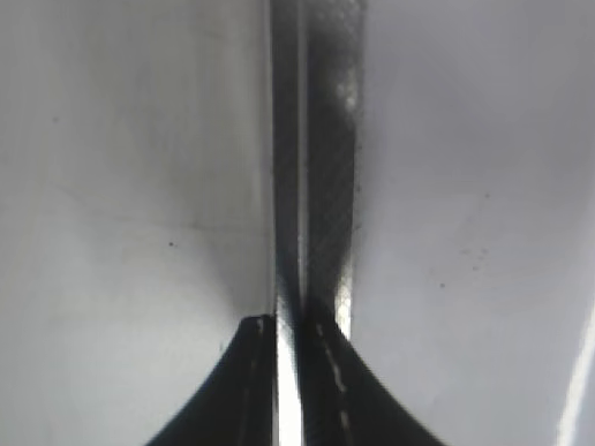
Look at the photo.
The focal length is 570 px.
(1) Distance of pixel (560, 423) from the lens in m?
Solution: 0.144 m.
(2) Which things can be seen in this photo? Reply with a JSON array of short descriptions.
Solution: ["dark gripper fingers", "grey metallic vertical strip", "pale grey speckled surface"]
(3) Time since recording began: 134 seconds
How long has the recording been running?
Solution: The recording has been running for 134 seconds.
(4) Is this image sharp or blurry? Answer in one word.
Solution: Blurry
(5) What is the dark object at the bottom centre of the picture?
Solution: It looks like the dark tips of the gripper's fingers.
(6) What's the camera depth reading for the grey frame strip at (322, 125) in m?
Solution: 0.109 m.
